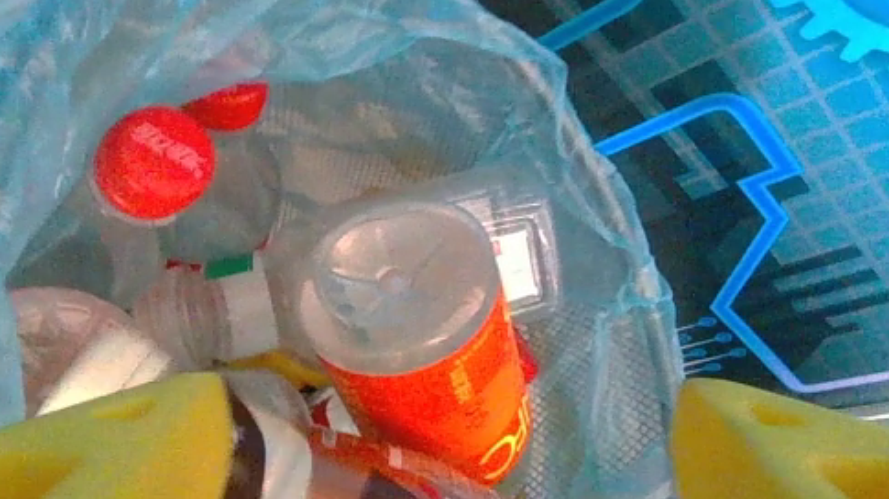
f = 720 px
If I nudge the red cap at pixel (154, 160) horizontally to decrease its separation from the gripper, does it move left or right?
Right.
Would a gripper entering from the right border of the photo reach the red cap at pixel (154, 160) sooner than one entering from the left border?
No.
